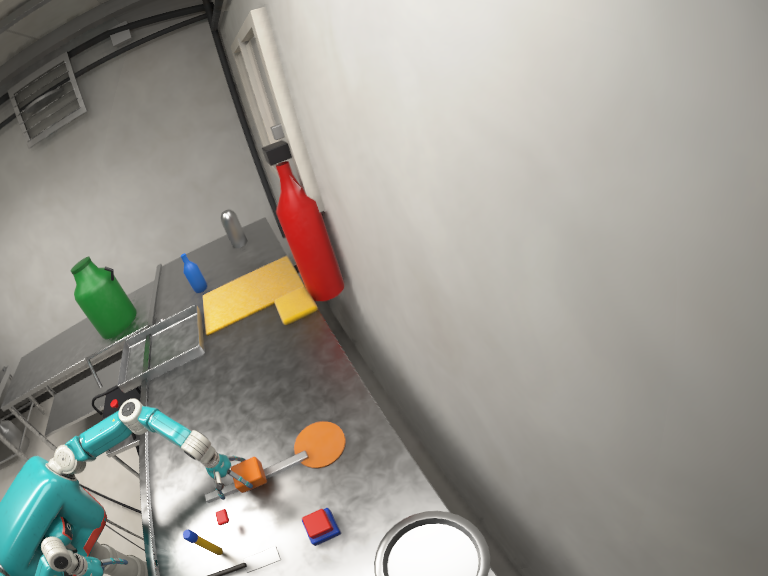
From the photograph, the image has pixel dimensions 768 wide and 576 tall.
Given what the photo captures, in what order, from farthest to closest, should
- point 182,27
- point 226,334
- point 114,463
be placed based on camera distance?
point 182,27 > point 114,463 > point 226,334

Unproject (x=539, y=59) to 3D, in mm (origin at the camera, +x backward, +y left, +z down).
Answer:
(-319, -164, -242)

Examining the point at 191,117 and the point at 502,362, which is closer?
the point at 502,362

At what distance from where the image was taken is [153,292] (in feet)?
7.338

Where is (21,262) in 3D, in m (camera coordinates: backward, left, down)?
(-2.490, 3.667, -0.258)

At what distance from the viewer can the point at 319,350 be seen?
1516 mm

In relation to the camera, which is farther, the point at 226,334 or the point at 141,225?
the point at 141,225

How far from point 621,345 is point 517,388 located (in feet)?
1.094

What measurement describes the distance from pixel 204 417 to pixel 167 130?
272.3 cm

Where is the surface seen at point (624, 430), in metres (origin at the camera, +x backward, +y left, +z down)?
(-0.432, -0.346, 0.205)

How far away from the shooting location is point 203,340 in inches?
67.72

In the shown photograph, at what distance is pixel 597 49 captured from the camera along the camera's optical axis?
25.2 cm

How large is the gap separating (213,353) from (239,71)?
170.4cm

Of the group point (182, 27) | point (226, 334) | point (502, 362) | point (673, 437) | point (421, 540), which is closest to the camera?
point (673, 437)

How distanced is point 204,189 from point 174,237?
22.48 inches

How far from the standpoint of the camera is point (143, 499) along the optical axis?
100.8cm

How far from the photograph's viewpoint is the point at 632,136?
0.269m

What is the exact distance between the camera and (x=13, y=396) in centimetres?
175.5

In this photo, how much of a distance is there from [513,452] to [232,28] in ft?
8.987

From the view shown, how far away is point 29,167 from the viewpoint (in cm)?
219.8

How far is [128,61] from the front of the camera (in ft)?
7.492

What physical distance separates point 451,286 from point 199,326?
1.485 m

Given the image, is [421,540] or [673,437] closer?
[673,437]
